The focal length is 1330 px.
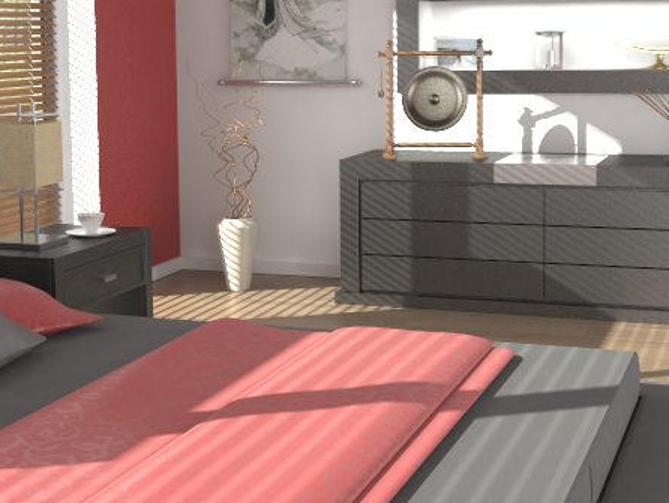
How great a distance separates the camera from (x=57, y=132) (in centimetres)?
452

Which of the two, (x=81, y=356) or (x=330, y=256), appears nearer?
(x=81, y=356)

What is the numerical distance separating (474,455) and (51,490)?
2.70 ft

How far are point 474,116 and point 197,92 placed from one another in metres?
1.24

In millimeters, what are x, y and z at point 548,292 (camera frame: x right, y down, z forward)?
(847, 157, 5353)

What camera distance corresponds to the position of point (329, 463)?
2.45 m

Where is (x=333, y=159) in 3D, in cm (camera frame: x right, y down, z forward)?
(0, -42, 614)

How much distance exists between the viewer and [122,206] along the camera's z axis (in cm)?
586

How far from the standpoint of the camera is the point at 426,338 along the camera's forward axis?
3.42 meters

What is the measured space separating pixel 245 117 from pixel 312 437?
380 centimetres

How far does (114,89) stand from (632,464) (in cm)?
340

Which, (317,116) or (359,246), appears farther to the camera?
(317,116)

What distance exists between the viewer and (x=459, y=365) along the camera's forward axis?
319 cm

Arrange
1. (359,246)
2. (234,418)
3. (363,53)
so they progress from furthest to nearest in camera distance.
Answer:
(363,53) → (359,246) → (234,418)

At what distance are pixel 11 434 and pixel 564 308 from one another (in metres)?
3.08

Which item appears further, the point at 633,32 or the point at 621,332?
the point at 633,32

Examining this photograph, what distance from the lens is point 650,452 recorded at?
121 inches

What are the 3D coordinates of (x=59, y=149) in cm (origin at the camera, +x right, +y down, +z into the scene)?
(-95, -35, 454)

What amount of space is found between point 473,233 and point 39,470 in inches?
125

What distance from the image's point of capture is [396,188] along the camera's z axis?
5.48 metres

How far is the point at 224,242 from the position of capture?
5.84 metres

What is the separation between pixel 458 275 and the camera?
546cm

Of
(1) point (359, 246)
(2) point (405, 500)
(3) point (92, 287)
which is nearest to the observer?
(2) point (405, 500)
